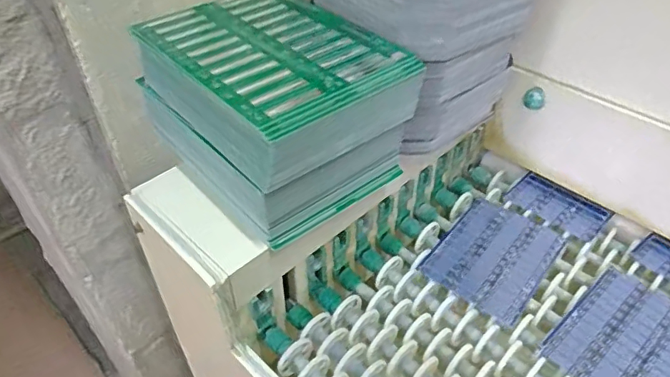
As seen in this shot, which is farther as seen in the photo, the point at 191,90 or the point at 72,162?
the point at 72,162

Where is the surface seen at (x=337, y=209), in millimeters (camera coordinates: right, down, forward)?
(2, 20, 463)

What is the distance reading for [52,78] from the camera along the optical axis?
2.124 feet

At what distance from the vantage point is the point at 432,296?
0.52 meters

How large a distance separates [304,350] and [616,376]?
279 mm

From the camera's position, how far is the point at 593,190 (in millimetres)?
614

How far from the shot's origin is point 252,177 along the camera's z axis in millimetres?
376

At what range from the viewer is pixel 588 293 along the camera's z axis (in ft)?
1.68

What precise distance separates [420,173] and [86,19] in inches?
17.78

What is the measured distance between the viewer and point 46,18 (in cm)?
60.6

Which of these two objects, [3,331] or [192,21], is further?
[3,331]

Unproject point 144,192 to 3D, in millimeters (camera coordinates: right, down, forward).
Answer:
(-188, 5, 490)

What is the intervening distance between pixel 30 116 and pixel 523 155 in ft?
2.08

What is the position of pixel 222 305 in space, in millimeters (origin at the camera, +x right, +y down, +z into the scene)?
(-97, 101, 426)

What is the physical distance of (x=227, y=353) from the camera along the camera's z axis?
1.05 m

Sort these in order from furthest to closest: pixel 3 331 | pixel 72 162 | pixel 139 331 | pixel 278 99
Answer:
1. pixel 3 331
2. pixel 139 331
3. pixel 72 162
4. pixel 278 99

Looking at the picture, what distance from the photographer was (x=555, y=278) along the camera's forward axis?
0.53 m

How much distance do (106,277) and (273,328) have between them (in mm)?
526

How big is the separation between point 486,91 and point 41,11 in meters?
0.53

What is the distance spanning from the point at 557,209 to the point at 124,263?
0.70m

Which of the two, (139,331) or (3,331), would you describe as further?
(3,331)

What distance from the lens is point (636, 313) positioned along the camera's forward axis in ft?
1.61

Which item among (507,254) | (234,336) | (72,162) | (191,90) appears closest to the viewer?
(191,90)
